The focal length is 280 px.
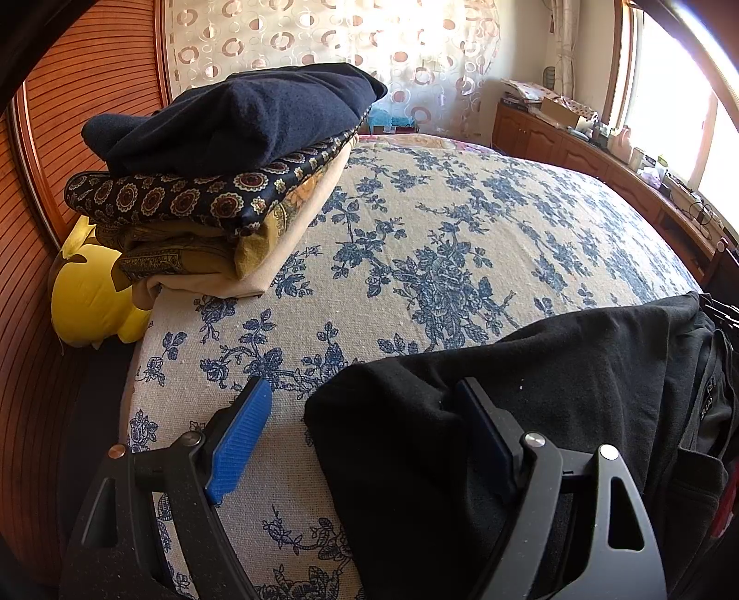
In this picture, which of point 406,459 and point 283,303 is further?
point 283,303

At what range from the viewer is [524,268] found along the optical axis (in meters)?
0.175

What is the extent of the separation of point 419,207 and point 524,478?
202 mm

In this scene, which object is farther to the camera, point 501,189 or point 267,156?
point 501,189

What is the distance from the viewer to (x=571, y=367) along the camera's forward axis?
11.4 cm

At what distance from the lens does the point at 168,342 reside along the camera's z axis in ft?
0.420

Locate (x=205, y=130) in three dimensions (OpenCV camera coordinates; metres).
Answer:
(-0.066, -0.075, 0.088)

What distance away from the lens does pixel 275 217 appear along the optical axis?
0.137 metres

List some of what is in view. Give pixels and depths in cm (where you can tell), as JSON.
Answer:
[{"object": "black soft knit garment", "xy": [554, 383], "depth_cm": 11.0}, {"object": "yellow plush toy", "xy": [93, 296]}]

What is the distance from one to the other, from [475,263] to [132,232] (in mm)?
219

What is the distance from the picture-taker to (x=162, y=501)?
0.077 meters

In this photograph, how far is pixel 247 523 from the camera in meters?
0.078

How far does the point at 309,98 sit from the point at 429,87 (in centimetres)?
196.6

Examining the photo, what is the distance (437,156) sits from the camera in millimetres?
299

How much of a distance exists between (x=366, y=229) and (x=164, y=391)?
16.1 centimetres

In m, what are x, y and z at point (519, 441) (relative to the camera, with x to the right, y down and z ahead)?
(0.046, 0.039, 0.069)

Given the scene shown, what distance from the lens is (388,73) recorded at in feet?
4.470

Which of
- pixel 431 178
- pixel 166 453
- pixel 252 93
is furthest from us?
pixel 431 178
